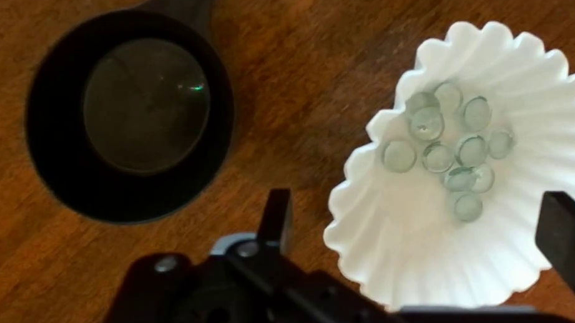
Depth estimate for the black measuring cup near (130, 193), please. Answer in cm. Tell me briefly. Somewhere near 22.7 cm.
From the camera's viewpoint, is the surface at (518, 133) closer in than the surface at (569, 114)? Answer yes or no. no
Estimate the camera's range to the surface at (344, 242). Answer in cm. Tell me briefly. Estimated at 22.5 cm.
